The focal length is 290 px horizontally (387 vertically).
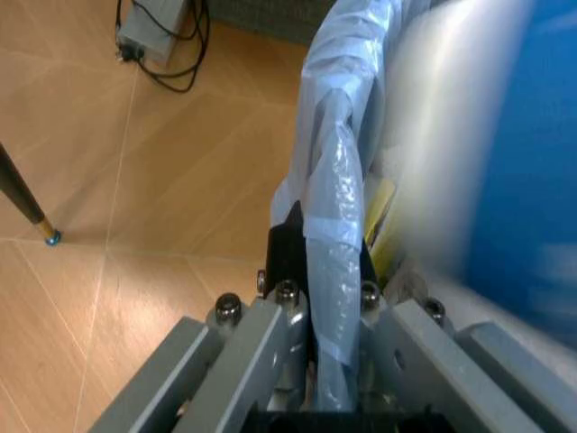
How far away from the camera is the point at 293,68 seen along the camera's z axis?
1.053 metres

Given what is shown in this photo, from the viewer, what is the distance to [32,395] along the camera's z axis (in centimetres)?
66.9

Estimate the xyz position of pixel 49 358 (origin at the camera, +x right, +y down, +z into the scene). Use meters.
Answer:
(-0.564, 0.251, 0.692)

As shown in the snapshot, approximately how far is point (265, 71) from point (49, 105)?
647 millimetres

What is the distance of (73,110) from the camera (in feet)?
2.756

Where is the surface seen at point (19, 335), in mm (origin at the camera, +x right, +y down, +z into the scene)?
(-632, 209, 690)

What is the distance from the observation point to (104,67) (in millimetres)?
891

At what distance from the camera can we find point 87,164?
2.669 feet

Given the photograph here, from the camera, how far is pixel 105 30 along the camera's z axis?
0.921m

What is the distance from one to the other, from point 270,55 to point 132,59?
0.451 meters

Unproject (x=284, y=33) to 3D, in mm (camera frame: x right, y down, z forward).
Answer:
(-9, -492, 1052)

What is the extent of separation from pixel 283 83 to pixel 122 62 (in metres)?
0.514

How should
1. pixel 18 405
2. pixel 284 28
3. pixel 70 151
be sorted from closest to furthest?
pixel 18 405 → pixel 70 151 → pixel 284 28

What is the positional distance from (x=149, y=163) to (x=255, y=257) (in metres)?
0.371

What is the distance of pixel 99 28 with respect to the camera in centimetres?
91.9

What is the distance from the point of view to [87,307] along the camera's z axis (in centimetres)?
73.6

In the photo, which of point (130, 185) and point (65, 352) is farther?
point (130, 185)

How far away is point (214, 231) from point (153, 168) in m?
0.224

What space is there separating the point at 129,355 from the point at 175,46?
71.7 cm

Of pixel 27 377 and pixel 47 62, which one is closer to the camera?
pixel 27 377

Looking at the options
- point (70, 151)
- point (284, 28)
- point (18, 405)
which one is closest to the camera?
point (18, 405)

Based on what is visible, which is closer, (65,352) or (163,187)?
(65,352)

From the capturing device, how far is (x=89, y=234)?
30.51 inches
